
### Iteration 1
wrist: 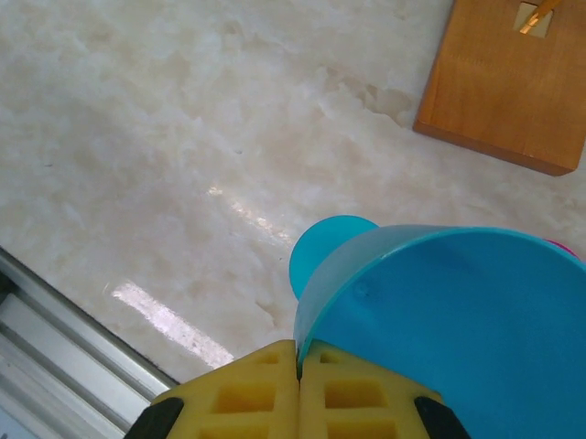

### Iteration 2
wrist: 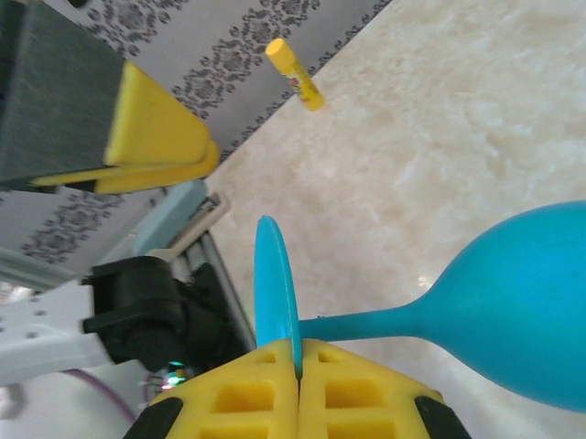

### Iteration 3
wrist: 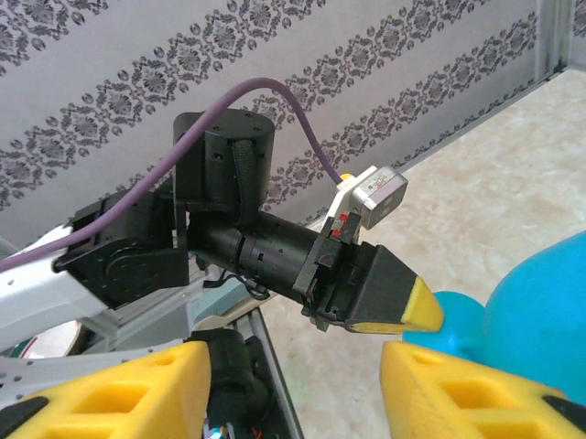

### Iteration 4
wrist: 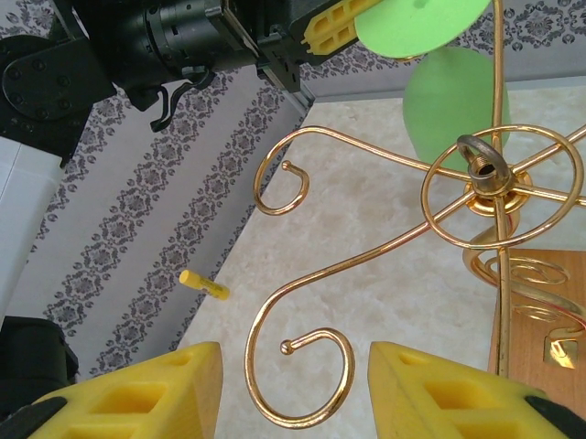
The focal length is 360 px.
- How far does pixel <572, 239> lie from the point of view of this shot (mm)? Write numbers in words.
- Three hundred ninety-three millimetres
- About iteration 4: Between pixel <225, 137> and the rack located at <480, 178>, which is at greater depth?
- Pixel <225, 137>
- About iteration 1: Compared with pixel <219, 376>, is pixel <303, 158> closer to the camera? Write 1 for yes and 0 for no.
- 0
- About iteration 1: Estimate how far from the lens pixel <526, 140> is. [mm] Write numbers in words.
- Two hundred sixty-two millimetres
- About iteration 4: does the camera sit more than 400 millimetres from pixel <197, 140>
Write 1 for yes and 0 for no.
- 1
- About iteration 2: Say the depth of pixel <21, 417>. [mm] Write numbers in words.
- Five hundred sixty-two millimetres
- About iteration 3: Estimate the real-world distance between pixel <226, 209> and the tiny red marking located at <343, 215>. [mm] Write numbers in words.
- Eighty-three millimetres
